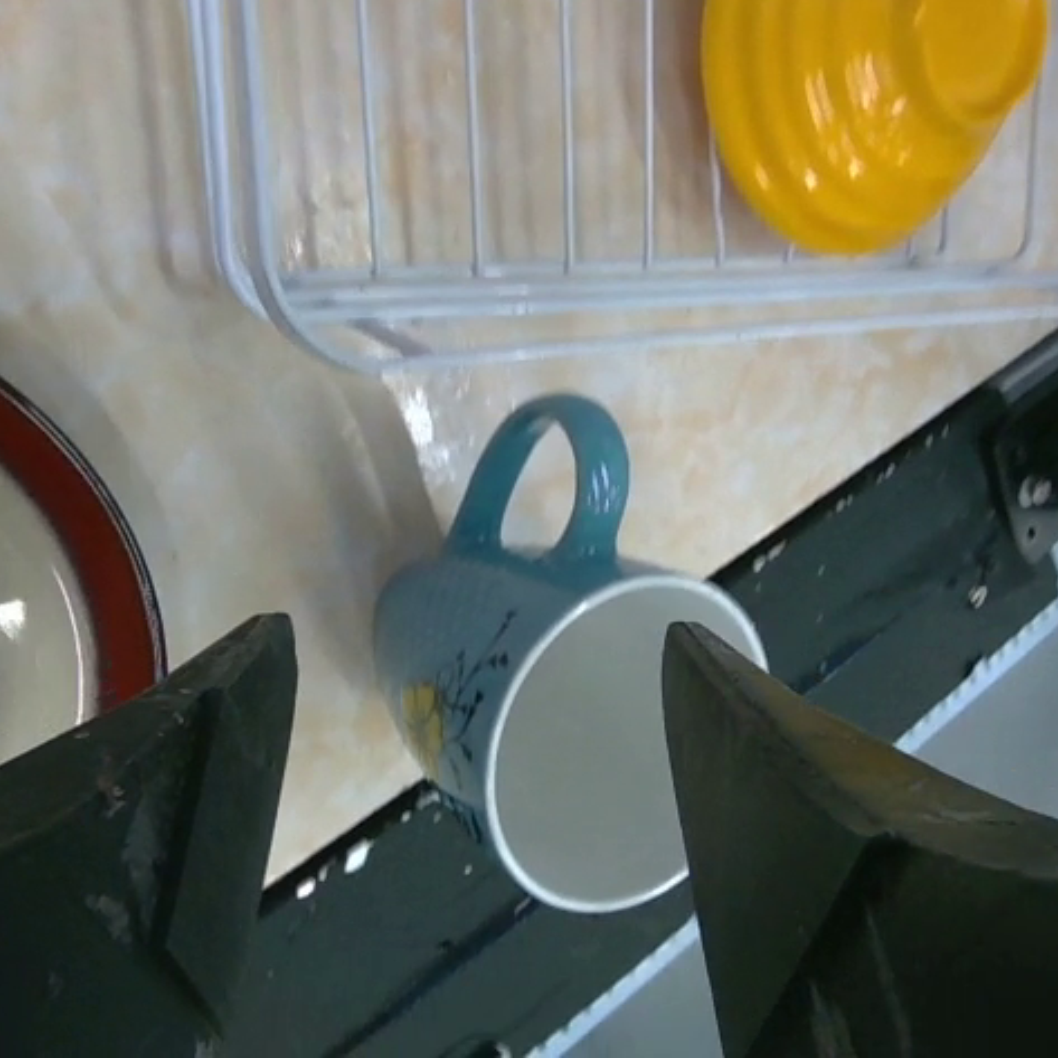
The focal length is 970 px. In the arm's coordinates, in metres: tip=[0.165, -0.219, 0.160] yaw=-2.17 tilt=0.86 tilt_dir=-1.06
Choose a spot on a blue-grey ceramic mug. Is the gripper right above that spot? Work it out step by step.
Blue-grey ceramic mug: pixel (517, 627)
Spot straight below the gripper: (239, 530)
Error right in the image: about 0.039 m
Error up in the image: about -0.012 m
Image right, in the arm's axes = (cos(yaw), sin(yaw)) = (cos(-2.17), sin(-2.17)) = (-0.564, -0.826)
Image up, in the arm's axes = (-sin(yaw), cos(yaw)) = (0.826, -0.564)
Move = error right * image right + error up * image up = 0.039 * (-0.564, -0.826) + (-0.012) * (0.826, -0.564) = (-0.032, -0.025) m
New position = tip + move = (0.165, -0.219) + (-0.032, -0.025) = (0.133, -0.244) m
Distance to move = sqrt((-0.032)^2 + (-0.025)^2) = 0.041 m
Lined up (within 0.02 m)? 0.041 >= 0.02, so no
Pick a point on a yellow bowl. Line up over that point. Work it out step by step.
Yellow bowl: pixel (868, 79)
Spot straight below the gripper: (239, 530)
Error right in the image: about 0.164 m
Error up in the image: about 0.129 m
Image right, in the arm's axes = (cos(yaw), sin(yaw)) = (cos(-2.17), sin(-2.17)) = (-0.564, -0.826)
Image up, in the arm's axes = (-sin(yaw), cos(yaw)) = (0.826, -0.564)
Move = error right * image right + error up * image up = 0.164 * (-0.564, -0.826) + 0.129 * (0.826, -0.564) = (0.014, -0.208) m
New position = tip + move = (0.165, -0.219) + (0.014, -0.208) = (0.179, -0.427) m
Distance to move = sqrt(0.014^2 + (-0.208)^2) = 0.208 m
Lined up before moving (within 0.02 m)? 0.208 >= 0.02, so no
